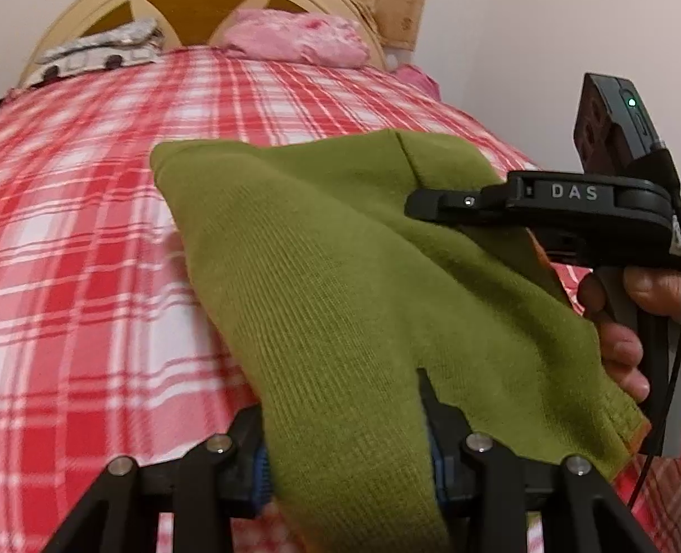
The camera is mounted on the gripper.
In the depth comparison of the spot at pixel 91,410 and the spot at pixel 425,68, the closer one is the spot at pixel 91,410.
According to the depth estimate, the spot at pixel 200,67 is 85 centimeters from the camera.
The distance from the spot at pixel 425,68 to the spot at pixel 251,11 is 104 centimeters.
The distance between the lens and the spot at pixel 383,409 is 8 centimeters.
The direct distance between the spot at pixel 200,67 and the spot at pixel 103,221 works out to 86 centimeters.
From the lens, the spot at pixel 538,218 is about 13 centimeters away.
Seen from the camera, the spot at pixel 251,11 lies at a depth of 114 centimeters.
